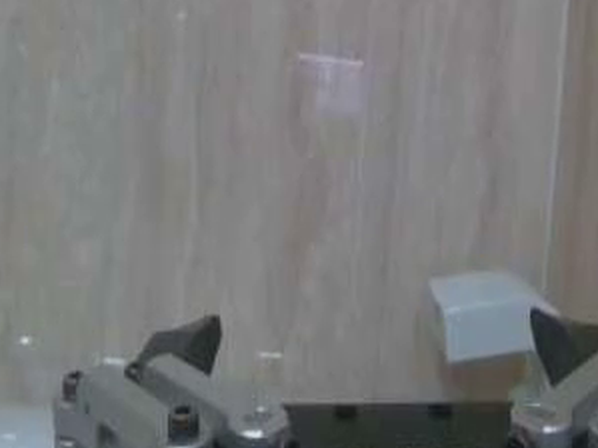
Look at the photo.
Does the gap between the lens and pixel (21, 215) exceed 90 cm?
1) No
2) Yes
1

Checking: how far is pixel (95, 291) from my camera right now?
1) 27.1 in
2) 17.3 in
1

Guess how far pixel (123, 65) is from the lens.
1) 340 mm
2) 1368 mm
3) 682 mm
3

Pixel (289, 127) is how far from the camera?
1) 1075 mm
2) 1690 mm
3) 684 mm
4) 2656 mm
3

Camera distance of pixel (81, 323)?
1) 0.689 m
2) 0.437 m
1

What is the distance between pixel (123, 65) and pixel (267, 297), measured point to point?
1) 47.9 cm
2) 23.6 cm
2

